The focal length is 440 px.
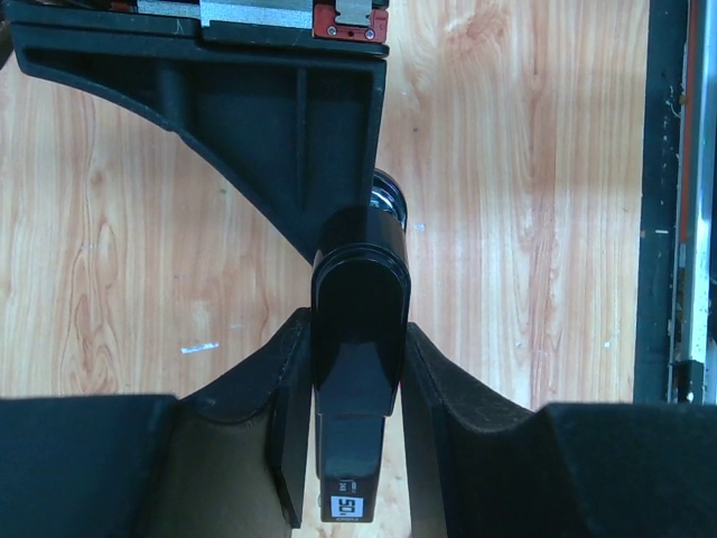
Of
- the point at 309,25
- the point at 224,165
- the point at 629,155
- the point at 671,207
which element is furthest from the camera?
the point at 671,207

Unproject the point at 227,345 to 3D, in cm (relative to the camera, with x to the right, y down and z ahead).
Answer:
(-9.4, 5.0, 29.9)

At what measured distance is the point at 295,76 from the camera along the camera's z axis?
0.135 metres

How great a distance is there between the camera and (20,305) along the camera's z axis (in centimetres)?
30.2

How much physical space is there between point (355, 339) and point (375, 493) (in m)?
0.091

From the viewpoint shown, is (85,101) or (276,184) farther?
(85,101)

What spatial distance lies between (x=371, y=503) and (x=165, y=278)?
20.5cm

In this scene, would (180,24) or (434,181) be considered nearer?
(180,24)

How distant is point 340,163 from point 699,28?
0.312m

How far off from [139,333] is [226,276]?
73 mm

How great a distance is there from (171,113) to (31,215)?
0.802 ft

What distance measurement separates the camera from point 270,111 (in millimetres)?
139

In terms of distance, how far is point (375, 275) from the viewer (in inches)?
4.43

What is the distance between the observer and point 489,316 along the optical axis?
0.293 metres

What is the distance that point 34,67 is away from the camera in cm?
11.7

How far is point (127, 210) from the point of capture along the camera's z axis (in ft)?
0.980

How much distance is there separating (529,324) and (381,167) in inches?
5.68

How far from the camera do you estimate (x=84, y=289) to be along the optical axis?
30.1 centimetres

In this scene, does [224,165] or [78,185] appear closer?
[224,165]

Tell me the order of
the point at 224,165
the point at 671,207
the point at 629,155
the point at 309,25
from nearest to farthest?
the point at 309,25, the point at 224,165, the point at 629,155, the point at 671,207

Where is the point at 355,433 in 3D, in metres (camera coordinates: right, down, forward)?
(-0.003, 0.056, 0.153)

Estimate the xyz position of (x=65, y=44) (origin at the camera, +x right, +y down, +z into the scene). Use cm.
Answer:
(-7.9, -6.0, 11.4)

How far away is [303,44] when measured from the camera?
0.116 metres
